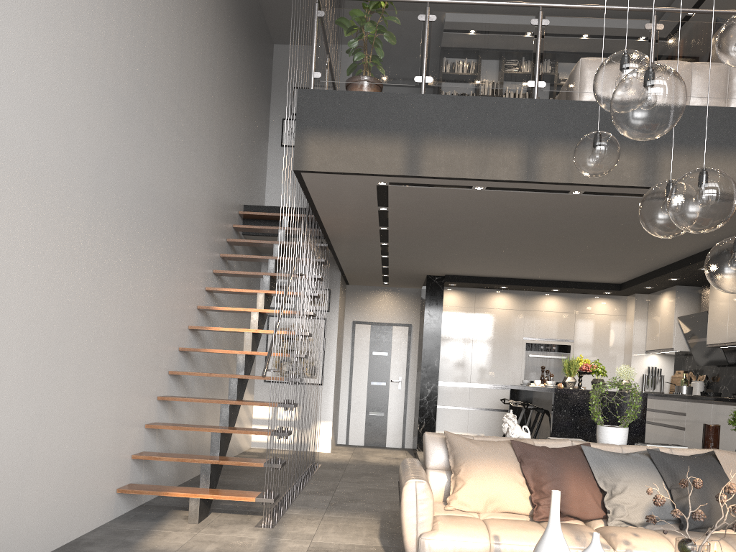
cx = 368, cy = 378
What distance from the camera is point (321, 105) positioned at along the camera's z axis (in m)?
4.62

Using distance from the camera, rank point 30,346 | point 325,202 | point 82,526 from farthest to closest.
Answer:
point 325,202
point 82,526
point 30,346

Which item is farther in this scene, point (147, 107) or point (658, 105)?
point (147, 107)

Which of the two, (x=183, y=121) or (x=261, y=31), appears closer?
(x=183, y=121)

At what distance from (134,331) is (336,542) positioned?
2226 millimetres

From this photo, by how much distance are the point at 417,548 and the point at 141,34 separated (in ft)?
13.7

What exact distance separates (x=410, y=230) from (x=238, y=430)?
8.82 feet

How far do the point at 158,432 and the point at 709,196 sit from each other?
4571 millimetres

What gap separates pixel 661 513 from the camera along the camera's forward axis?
3.71m

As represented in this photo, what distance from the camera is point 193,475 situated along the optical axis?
656 centimetres

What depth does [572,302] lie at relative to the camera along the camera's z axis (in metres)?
9.25

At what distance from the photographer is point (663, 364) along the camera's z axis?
29.2ft

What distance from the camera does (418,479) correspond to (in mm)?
3437

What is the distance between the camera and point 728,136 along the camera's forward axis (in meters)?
4.52

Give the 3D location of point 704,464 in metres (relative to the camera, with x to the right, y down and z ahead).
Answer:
(2.05, 0.53, 3.84)

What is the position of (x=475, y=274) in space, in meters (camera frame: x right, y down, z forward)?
(1.48, -1.44, 8.67)

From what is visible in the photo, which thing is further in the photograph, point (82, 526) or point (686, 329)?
point (686, 329)

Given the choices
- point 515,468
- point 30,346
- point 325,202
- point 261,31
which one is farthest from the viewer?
point 261,31

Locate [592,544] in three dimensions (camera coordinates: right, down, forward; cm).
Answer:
(92, 68, 257)

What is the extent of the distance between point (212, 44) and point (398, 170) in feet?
10.2

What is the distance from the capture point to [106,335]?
4.37 m

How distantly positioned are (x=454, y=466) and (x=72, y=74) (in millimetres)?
3291

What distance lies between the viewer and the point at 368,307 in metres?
10.4
